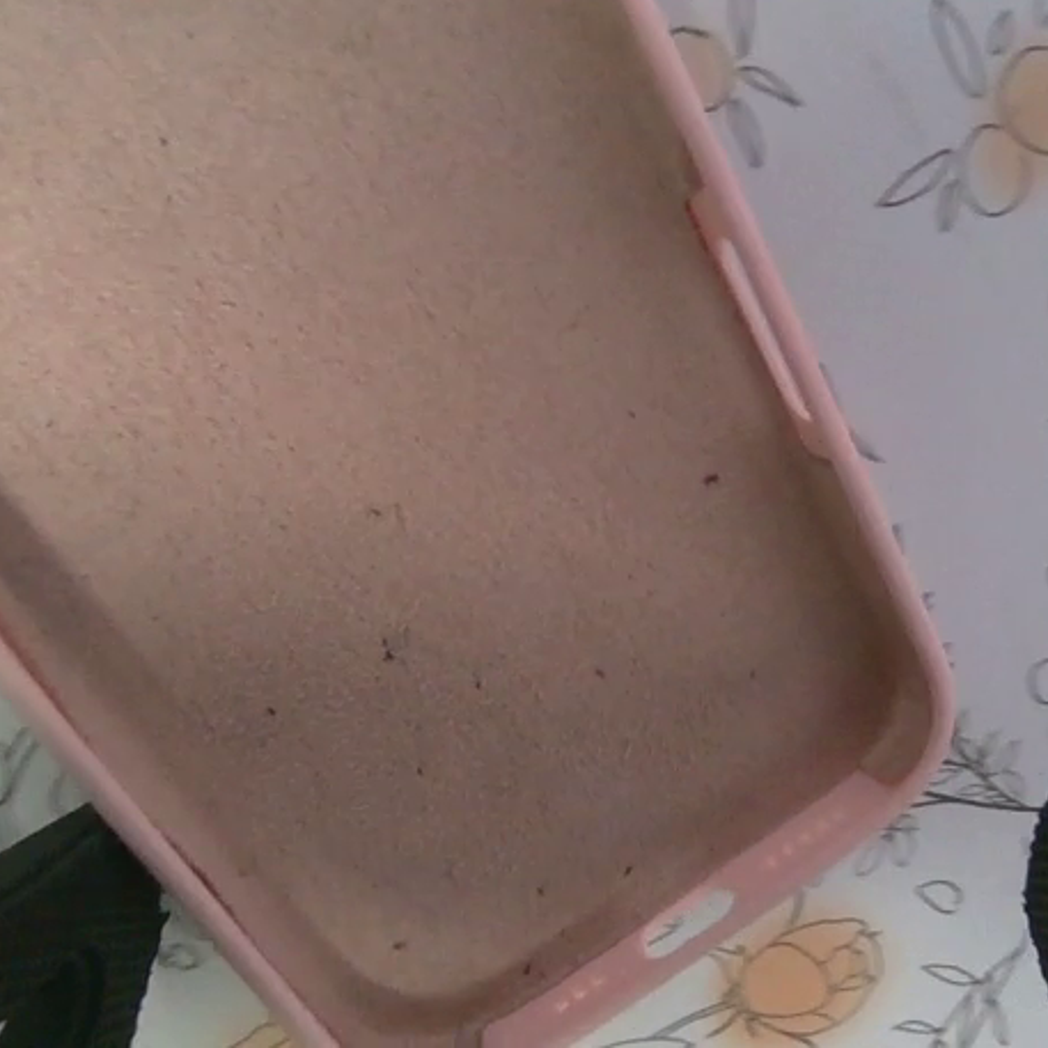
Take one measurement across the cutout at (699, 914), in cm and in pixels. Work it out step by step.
Actual size ≈ 1.2 cm
Endpoints: (645, 951), (733, 892)
Size in pixels = √((733 - 645)² + (951 - 892)²) = 106 px
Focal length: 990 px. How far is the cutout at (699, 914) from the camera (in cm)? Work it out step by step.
Depth = focal length · actual size / size in pixels = 990 · 1.2 / 106 = 11.2 cm
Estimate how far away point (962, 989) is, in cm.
12.8
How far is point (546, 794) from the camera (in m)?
0.107
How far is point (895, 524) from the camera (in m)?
0.113
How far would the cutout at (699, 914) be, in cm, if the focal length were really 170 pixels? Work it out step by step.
Depth = focal length · actual size / size in pixels = 170 · 1.2 / 106 = 1.9 cm
